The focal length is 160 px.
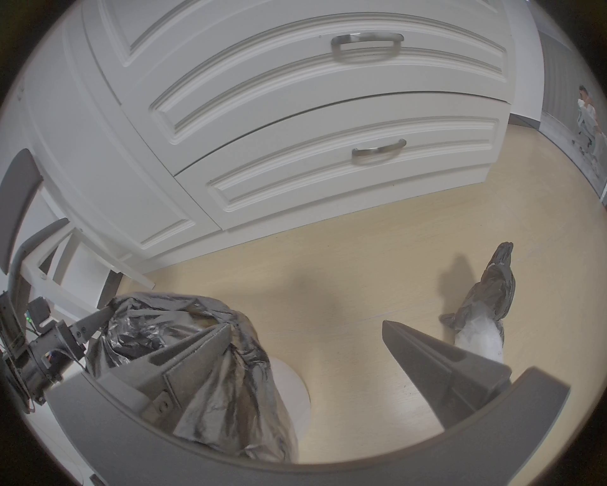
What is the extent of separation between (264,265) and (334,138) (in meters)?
0.320

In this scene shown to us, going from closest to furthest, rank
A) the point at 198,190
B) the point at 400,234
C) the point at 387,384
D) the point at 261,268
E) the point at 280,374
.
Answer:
the point at 387,384, the point at 280,374, the point at 198,190, the point at 400,234, the point at 261,268

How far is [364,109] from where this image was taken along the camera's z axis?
0.686ft

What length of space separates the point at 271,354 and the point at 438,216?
48.2 cm

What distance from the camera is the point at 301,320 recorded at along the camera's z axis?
0.301 m

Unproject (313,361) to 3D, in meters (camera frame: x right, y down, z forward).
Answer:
(0.019, 0.208, 0.252)

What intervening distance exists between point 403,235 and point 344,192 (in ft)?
0.540

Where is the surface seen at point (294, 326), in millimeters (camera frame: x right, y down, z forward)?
(-16, 160, 299)

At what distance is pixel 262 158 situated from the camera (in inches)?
10.77

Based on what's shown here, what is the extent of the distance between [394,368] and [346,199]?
352 millimetres

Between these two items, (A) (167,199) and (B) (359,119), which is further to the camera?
(A) (167,199)

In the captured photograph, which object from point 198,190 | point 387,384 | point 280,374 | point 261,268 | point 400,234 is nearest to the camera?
point 387,384

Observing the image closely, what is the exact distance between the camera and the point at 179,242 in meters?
0.423

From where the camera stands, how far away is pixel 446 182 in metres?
0.334

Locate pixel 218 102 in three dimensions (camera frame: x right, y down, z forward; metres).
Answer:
(-0.128, -0.213, 0.183)

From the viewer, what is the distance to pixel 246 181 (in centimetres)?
30.3

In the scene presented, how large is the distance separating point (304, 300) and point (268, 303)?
0.083m

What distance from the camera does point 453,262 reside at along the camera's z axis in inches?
10.24

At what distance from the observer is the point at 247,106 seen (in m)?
0.196

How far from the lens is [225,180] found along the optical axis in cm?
29.8

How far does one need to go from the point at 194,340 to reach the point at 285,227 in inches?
15.12

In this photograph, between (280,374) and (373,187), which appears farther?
(373,187)

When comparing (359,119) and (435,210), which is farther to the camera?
(435,210)
